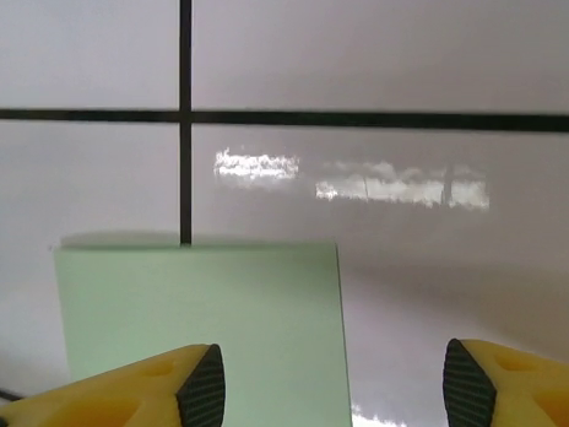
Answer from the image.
how far sideways is the green paper at [265, 301] from the tool tip
In centimetres, please.
left: 1.7
In the approach direction, what's the distance between the fingertips and the green paper at [265, 301]? In centimetres, please. Just the number.
3.1
